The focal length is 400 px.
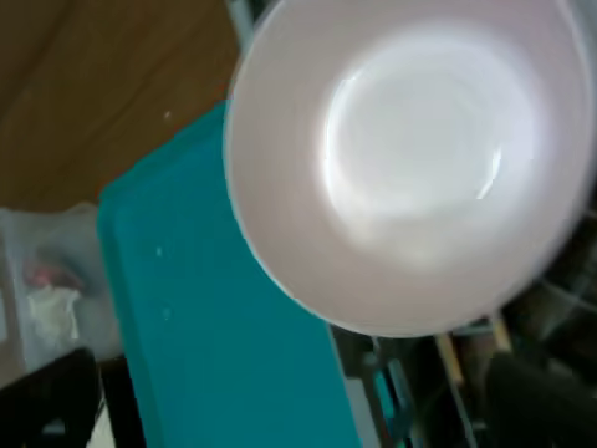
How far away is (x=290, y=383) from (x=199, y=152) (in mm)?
214

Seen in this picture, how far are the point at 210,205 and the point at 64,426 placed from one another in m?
0.288

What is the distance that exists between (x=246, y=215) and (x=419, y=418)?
0.430 ft

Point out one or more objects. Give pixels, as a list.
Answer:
- small white bowl (412,163)

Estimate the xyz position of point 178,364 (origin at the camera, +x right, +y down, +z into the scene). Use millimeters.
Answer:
(-121, 141, 404)

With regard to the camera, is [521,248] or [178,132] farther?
[178,132]

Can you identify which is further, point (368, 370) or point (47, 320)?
point (47, 320)

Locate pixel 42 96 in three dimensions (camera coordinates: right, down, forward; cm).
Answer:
(-35.7, -17.8, 55.1)

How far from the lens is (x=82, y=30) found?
0.476 metres

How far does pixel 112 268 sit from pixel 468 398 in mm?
378

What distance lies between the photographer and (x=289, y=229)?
16.1cm

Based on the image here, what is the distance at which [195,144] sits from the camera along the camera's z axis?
1.192 feet

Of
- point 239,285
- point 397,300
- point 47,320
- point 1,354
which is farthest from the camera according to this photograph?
point 1,354

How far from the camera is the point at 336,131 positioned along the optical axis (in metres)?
0.165

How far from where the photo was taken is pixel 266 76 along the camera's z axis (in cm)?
15.1

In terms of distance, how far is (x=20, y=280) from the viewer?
0.382 metres

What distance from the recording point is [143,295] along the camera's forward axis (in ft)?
1.418

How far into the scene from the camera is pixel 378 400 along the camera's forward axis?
17.6cm
